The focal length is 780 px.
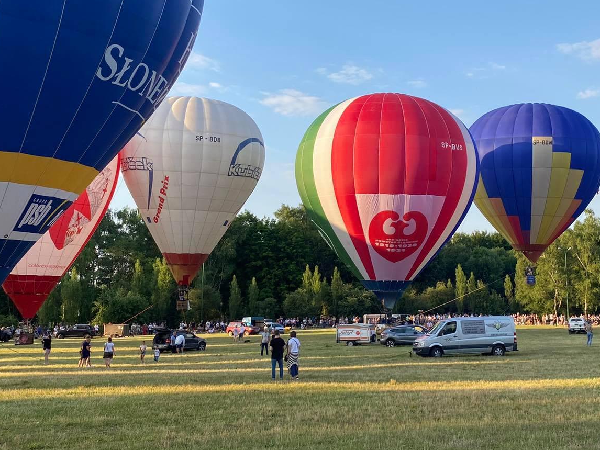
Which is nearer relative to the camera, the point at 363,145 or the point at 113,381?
the point at 113,381

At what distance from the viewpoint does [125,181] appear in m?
43.5

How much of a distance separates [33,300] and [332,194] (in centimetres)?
1438

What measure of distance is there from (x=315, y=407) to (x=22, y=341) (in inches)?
1500

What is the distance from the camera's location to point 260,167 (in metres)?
45.0

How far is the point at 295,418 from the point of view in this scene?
13012 mm

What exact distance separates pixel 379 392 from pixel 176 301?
163ft

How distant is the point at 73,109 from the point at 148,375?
8.85 meters

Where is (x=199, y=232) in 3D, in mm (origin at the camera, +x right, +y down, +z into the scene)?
(-5285, 375, 42716)

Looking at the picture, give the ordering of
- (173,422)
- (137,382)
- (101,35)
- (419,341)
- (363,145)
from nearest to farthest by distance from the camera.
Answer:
(173,422)
(101,35)
(137,382)
(419,341)
(363,145)

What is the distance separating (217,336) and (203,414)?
1686 inches

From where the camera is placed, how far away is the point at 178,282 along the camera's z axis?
142 ft

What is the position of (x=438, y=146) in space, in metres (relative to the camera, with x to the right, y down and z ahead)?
(6.15, -3.50, 34.15)

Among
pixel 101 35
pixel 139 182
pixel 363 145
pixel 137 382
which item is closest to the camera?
pixel 101 35

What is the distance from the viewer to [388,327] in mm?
37005

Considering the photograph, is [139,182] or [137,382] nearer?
[137,382]

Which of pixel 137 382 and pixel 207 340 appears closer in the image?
pixel 137 382

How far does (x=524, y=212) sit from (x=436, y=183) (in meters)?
14.9

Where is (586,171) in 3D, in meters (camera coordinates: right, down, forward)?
(17.37, -3.24, 45.86)

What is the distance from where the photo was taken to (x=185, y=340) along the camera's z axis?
3579cm

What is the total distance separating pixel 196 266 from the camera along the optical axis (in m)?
43.6

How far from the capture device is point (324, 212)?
35922 millimetres

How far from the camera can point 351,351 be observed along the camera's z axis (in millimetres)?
32044
